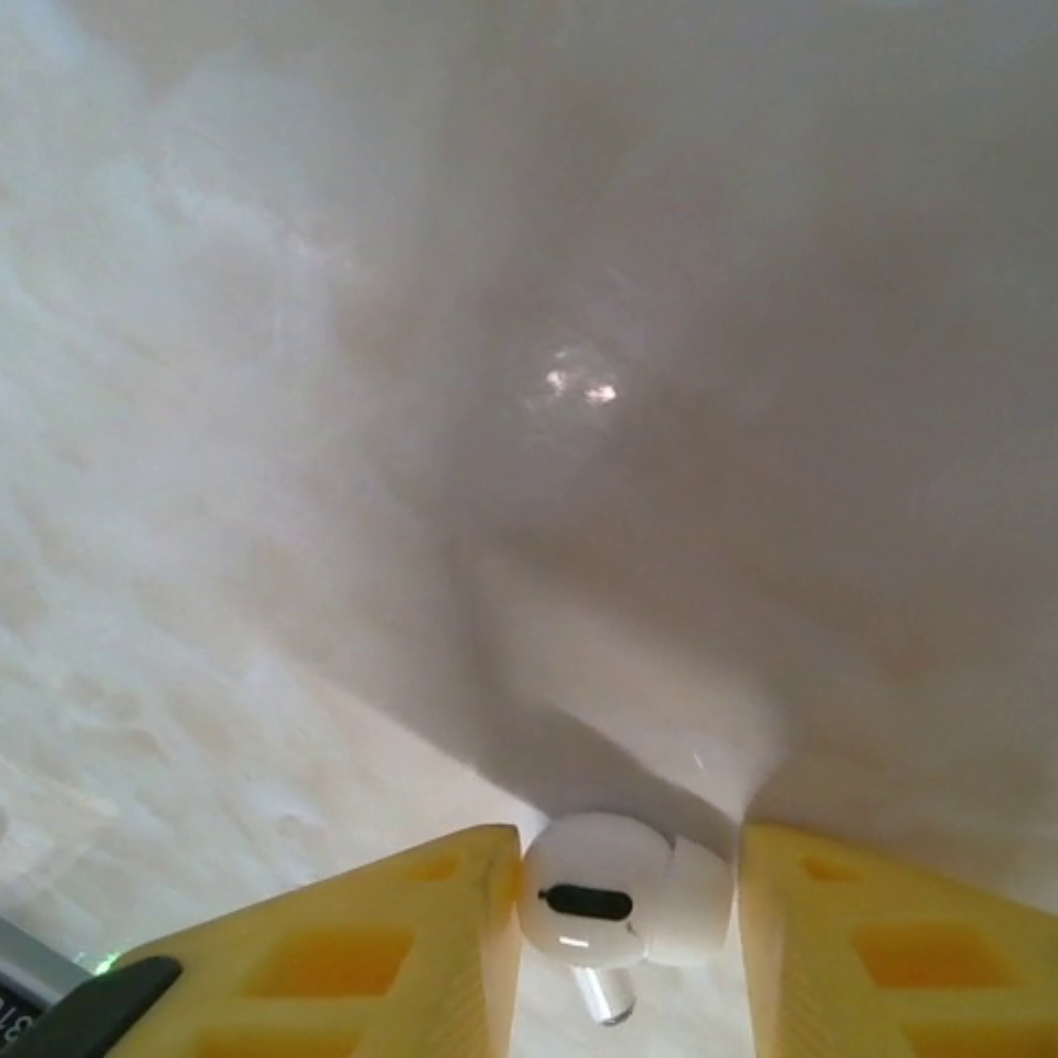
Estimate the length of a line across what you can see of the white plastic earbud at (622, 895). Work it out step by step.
Real span ≈ 1.9 cm
Endpoints: (559, 820), (679, 963)
Span in pixels = √((679 − 559)² + (963 − 820)²) = 187 px
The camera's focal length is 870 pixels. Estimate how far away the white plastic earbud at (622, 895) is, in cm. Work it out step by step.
Depth = focal length × real span / span in pixels = 870 × 1.9 / 187 = 8.8 cm
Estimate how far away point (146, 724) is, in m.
0.121
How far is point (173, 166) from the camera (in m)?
0.075
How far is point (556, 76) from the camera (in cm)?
6.0
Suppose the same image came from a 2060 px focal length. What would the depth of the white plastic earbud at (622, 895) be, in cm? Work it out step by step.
Depth = focal length × real span / span in pixels = 2060 × 1.9 / 187 = 20.9 cm
